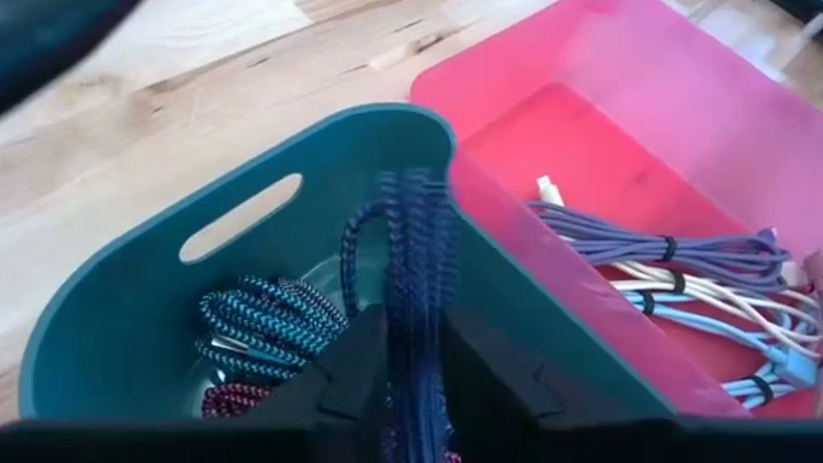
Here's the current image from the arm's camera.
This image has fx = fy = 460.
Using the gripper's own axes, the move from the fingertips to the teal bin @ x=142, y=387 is 0.086 m to the left, 0.038 m down and 0.028 m forward.
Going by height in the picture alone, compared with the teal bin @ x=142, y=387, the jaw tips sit higher.
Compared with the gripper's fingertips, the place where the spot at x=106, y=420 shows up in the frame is lower.
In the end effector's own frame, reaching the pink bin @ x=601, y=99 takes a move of 0.143 m to the right, 0.045 m up and 0.228 m forward.
